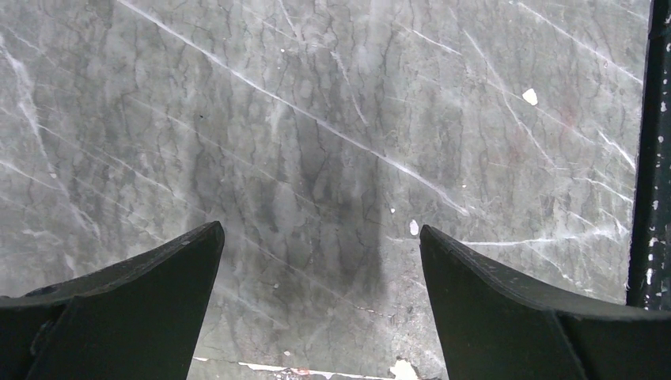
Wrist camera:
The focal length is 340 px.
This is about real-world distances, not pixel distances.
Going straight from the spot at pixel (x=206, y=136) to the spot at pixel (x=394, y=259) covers 4.8 inches.
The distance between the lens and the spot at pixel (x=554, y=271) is 7.8 inches.
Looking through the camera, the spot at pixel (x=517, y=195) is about 7.8 inches away.
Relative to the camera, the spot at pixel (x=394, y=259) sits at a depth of 7.5 inches.
